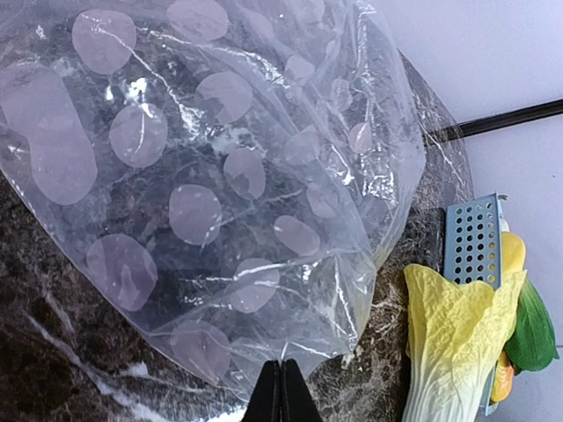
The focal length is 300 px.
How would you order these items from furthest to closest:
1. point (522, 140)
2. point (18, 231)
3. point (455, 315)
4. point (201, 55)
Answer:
1. point (522, 140)
2. point (455, 315)
3. point (201, 55)
4. point (18, 231)

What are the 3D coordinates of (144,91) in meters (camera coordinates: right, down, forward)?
(-0.058, -0.054, 0.119)

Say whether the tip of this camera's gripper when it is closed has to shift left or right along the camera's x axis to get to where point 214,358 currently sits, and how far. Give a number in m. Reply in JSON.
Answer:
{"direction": "left", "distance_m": 0.030}

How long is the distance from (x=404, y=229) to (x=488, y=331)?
0.128 m

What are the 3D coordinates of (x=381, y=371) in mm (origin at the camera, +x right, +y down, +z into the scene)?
(91, 135, 221)

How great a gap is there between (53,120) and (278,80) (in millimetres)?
133

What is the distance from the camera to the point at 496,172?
0.642m

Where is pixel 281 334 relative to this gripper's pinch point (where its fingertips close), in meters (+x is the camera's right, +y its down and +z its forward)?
(0.002, 0.011, 0.060)

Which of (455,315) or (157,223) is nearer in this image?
(157,223)

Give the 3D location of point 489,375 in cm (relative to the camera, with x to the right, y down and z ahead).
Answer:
(23.3, 17.6, 23.4)

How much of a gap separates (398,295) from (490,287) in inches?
3.35

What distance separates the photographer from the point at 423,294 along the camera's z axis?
0.740ft

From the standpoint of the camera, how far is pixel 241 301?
0.140 metres

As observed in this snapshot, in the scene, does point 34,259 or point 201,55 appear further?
point 201,55

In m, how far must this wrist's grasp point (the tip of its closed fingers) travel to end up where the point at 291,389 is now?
0.022

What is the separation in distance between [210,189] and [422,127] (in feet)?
1.177

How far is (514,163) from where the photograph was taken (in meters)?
0.608

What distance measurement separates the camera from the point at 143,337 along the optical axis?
4.12 inches

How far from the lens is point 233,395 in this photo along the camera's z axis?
0.127 metres

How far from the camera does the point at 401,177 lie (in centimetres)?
28.5

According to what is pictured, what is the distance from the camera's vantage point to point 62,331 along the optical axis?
0.273 feet

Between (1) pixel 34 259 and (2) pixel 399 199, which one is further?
(2) pixel 399 199

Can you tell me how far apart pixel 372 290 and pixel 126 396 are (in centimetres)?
18.3

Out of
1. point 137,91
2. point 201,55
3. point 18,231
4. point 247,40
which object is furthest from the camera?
point 247,40

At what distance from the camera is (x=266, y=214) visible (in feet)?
0.521

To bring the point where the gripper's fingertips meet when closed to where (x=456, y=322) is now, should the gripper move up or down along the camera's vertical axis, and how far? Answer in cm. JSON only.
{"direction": "down", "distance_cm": 3.5}

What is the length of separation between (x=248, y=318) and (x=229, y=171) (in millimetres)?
72
